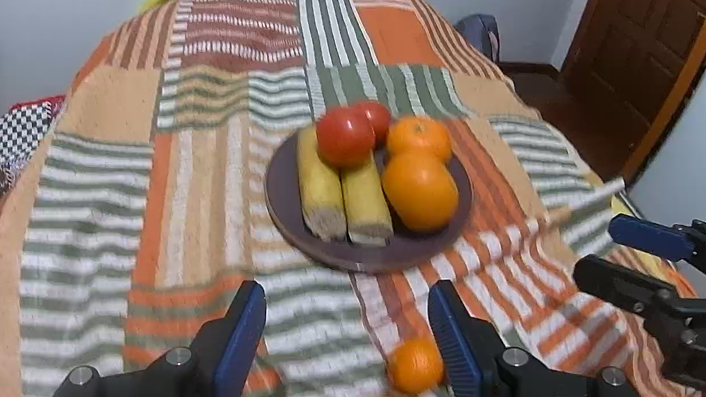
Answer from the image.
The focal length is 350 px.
What distance separates the orange at (419, 186) from the camera?
A: 26.8 cm
B: 19.0 cm
Answer: A
The orange at (419, 186) less wide than 10 cm?
A: Yes
B: No
Answer: A
Teleop here, how wide is the red tomato at (346, 137) so I can set the jaws?
A: 0.8 cm
B: 1.5 cm
C: 4.8 cm
D: 2.7 cm
Answer: C
how far between the red tomato at (346, 137) and the orange at (419, 186)
A: 7.0 cm
B: 12.3 cm
Answer: A
Depth of the red tomato at (346, 137) from the viewer?
A: 55.7 cm
B: 28.1 cm
Answer: B
How far off is the dark plate from whoever took this picture?
A: 28.7 cm
B: 97.0 cm
C: 43.1 cm
D: 64.6 cm
Answer: A
